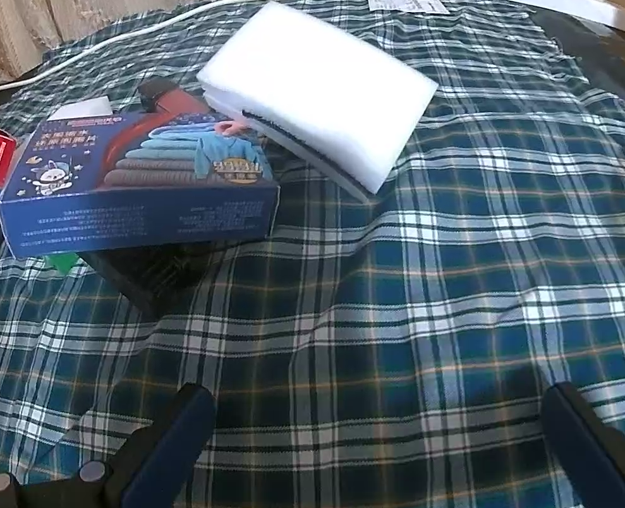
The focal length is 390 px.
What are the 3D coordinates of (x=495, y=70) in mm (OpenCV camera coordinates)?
(119, -129, 224)

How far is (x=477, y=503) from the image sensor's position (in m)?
0.09

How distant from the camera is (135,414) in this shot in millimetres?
114

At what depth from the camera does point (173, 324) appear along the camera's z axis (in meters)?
0.13

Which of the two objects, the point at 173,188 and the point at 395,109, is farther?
the point at 395,109

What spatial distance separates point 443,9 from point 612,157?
251 mm

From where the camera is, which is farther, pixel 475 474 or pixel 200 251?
pixel 200 251

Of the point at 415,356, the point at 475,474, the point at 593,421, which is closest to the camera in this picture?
the point at 593,421

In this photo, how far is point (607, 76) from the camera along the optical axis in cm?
22.2

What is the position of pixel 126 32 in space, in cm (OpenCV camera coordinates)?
(-25.4, -28.5, 40.4)

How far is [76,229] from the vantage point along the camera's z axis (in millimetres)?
110

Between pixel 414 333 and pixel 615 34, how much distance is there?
1.502ft

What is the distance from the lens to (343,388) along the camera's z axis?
11.3cm

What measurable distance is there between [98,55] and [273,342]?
0.44 meters

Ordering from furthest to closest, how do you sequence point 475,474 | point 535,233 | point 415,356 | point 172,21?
point 172,21 → point 535,233 → point 415,356 → point 475,474

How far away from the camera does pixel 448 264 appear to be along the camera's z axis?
134 millimetres

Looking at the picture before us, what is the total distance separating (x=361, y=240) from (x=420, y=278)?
0.090 feet

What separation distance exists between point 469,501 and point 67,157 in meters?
0.17

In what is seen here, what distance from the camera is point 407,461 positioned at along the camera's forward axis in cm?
9.6

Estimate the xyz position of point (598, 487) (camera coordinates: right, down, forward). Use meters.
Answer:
(0.060, 0.051, 0.055)

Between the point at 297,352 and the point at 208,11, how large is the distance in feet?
1.42

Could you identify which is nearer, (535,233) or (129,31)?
(535,233)

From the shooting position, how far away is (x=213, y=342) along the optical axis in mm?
129
